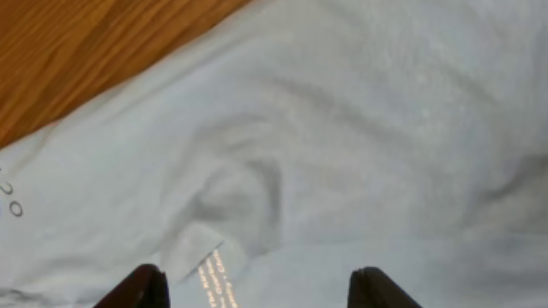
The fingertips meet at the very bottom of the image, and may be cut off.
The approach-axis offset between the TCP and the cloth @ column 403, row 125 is 16.4 centimetres.
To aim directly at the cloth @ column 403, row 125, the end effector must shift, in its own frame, down.
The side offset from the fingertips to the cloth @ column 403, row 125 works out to 7.5 centimetres right.
